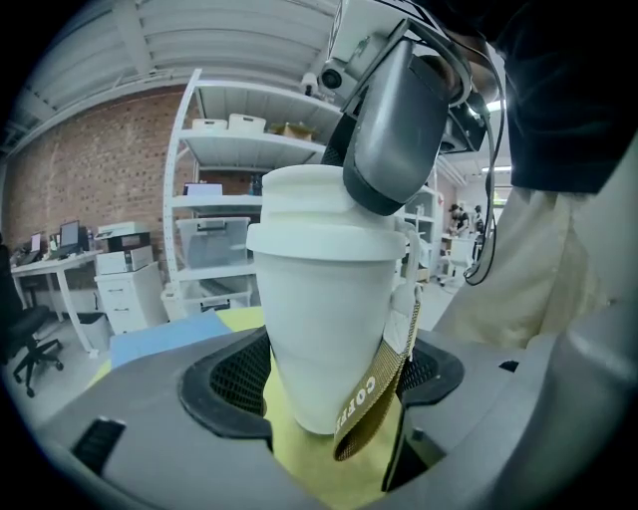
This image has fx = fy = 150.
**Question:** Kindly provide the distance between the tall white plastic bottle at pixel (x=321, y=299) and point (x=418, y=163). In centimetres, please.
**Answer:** roughly 6.1 centimetres

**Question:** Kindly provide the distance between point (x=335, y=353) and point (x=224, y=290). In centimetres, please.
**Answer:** roughly 110.5 centimetres

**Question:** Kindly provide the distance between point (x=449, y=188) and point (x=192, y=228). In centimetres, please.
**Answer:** roughly 453.4 centimetres

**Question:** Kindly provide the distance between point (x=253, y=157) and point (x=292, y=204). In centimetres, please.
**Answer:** roughly 140.5 centimetres

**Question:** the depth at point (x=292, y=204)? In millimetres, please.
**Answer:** roughly 54 millimetres

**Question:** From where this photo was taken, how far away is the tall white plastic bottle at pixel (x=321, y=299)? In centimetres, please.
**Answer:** roughly 5.4 centimetres

